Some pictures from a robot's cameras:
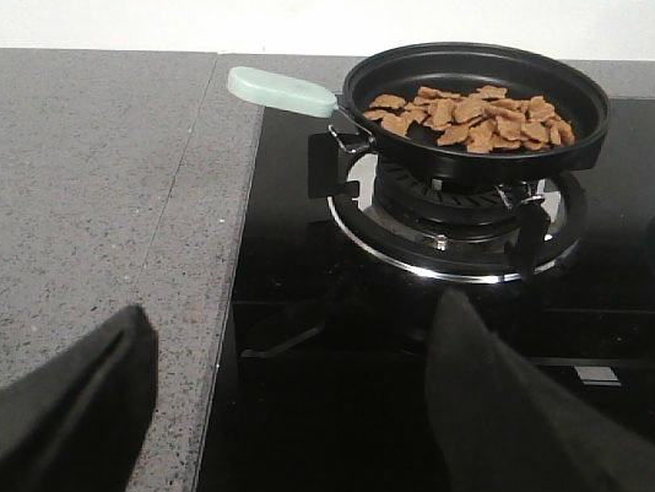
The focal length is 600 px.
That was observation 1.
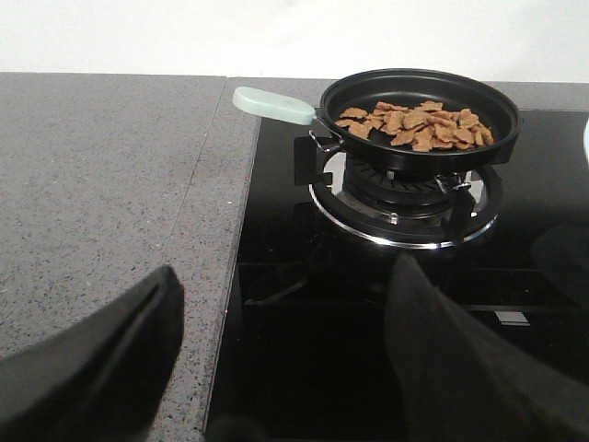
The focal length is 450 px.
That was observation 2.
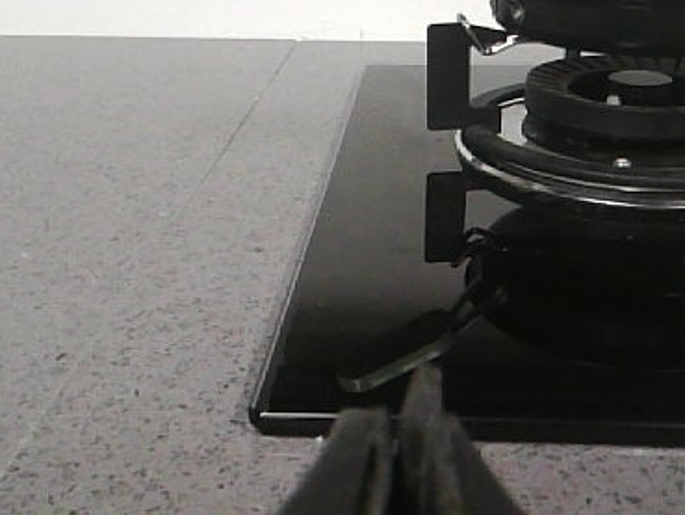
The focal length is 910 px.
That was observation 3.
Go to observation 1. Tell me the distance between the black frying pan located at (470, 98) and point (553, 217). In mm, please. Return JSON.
{"estimate_mm": 100}

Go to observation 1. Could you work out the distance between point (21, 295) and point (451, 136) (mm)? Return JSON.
{"estimate_mm": 282}

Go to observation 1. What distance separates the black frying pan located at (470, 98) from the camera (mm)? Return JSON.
{"estimate_mm": 401}

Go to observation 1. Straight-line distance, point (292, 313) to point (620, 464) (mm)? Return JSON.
{"estimate_mm": 288}

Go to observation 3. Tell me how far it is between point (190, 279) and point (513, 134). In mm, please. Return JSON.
{"estimate_mm": 185}

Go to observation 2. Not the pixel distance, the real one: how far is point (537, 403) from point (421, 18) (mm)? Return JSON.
{"estimate_mm": 624}

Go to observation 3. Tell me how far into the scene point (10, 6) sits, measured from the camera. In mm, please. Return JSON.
{"estimate_mm": 734}

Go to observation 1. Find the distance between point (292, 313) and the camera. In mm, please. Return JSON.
{"estimate_mm": 355}

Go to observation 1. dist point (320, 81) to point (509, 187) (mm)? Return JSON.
{"estimate_mm": 310}

